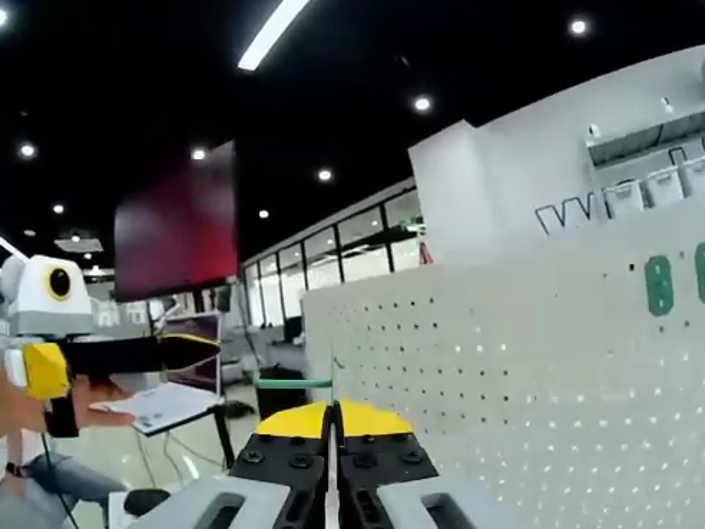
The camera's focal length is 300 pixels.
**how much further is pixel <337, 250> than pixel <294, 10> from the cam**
3.87 m

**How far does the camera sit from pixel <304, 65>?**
2.20 m

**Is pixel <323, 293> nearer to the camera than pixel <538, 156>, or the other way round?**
pixel <323, 293>

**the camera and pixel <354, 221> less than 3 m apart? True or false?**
false

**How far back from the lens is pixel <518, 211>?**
2.37 m

